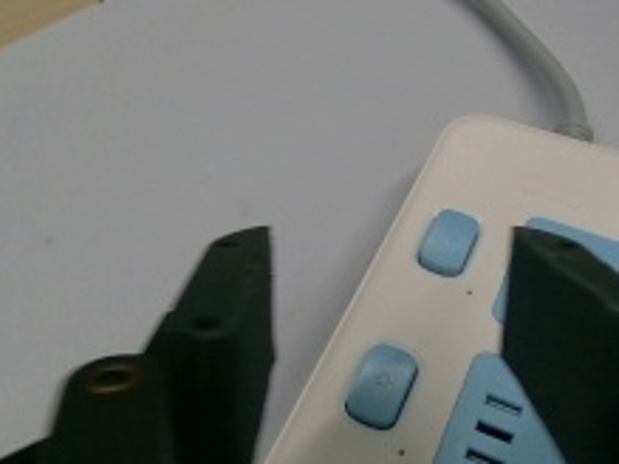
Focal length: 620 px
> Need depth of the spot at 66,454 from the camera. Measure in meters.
0.062 meters
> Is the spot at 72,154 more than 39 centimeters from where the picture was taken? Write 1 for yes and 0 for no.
0
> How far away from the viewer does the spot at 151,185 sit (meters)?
0.215 meters
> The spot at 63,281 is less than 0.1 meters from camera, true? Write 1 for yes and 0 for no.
0
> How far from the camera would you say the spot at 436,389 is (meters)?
0.130 meters
